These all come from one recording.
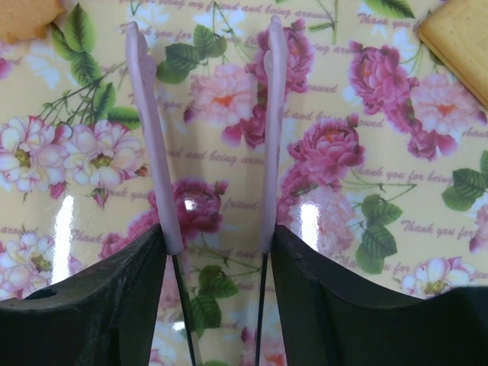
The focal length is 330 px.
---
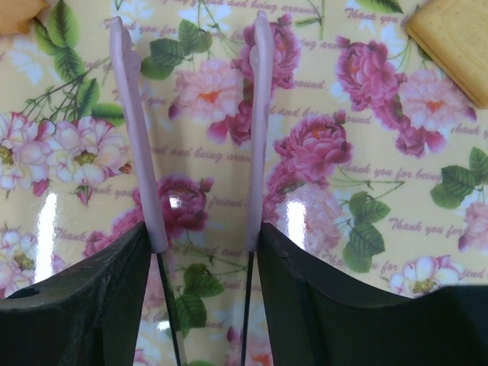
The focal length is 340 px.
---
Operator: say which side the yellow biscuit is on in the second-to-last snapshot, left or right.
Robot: right
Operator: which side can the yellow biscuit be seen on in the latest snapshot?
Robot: right
